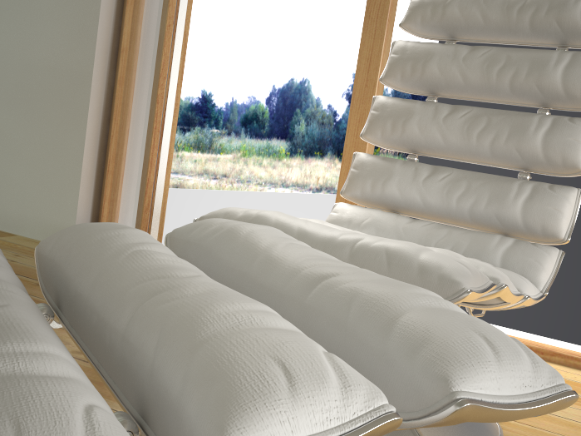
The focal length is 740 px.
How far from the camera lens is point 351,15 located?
24.3 meters

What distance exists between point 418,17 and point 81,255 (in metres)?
1.38

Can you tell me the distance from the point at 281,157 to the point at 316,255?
73.1 ft

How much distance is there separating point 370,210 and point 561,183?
700 millimetres

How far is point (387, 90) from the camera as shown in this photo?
7.59ft

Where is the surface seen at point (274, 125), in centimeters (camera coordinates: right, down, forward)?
(-48, -282, 2243)

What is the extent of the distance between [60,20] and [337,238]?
183 centimetres

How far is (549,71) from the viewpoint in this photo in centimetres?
164

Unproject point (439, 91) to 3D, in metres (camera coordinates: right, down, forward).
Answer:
(0.37, -0.32, 1.83)

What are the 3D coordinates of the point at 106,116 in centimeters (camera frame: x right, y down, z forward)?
(-68, -38, 272)

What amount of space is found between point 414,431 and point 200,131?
63.7 feet

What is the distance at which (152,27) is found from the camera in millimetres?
2102

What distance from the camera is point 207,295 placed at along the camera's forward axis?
57cm

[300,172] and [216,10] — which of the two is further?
[300,172]

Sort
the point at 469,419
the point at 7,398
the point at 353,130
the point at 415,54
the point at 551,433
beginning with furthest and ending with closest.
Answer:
the point at 353,130 → the point at 415,54 → the point at 551,433 → the point at 469,419 → the point at 7,398

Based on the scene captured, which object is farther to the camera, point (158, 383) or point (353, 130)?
point (353, 130)

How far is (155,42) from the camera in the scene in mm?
2022

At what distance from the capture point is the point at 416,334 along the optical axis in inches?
21.8

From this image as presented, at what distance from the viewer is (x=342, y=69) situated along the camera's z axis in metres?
24.5

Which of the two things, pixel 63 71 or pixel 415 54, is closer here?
pixel 415 54

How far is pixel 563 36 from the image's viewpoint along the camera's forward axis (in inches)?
67.3

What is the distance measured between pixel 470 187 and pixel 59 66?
1.68 m

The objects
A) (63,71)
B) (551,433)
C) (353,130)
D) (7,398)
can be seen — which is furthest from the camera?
(63,71)
